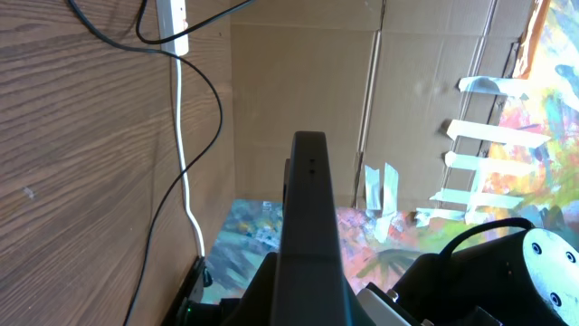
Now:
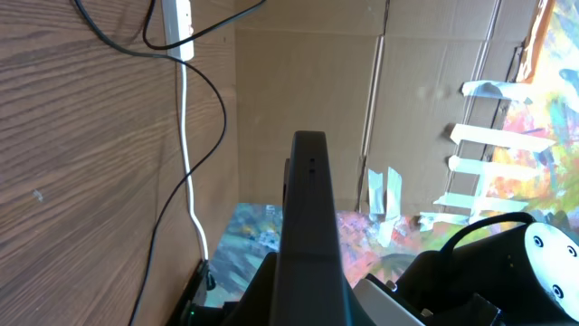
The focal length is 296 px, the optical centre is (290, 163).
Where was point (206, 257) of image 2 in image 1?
[203, 254]
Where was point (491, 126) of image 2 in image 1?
[487, 122]
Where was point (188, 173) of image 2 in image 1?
[184, 170]
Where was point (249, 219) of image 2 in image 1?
[246, 216]
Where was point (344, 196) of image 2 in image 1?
[341, 193]
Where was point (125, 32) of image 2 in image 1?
[117, 26]
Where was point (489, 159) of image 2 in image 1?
[485, 155]
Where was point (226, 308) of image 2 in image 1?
[223, 305]
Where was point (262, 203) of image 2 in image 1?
[259, 199]
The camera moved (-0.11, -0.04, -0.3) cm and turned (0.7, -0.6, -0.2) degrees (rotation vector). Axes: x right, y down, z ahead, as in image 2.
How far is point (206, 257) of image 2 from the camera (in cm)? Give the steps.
Match in image 1: (203, 254)
Lens distortion: small
Without the rotation = (203, 254) rotated by (-0.7, 0.6, 0.2) degrees = (206, 257)
Shift in x = 206 - 206 = 0 px, too small to triangulate
Depth: about 71.5 cm
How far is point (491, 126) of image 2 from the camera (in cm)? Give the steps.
Match in image 1: (487, 122)
Lens distortion: small
Without the rotation = (487, 122) rotated by (-0.7, 0.6, 0.2) degrees = (491, 126)
Shift in x = 491 - 491 = 0 px, too small to triangulate
Depth: about 94.6 cm
